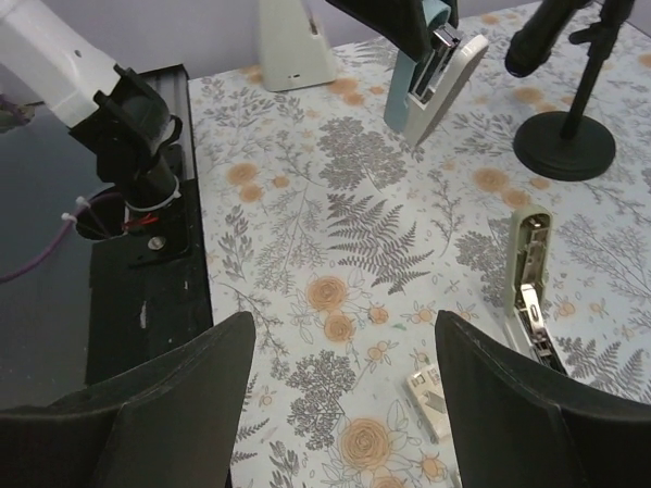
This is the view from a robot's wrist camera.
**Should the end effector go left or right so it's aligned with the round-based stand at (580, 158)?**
Right

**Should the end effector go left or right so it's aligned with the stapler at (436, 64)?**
Right

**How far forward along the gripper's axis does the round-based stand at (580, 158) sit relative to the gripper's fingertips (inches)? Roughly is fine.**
13 inches

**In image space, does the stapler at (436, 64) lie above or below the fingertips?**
Above

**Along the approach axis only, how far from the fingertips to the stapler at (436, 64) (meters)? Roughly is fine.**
0.20 meters

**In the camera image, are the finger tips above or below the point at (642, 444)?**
Above

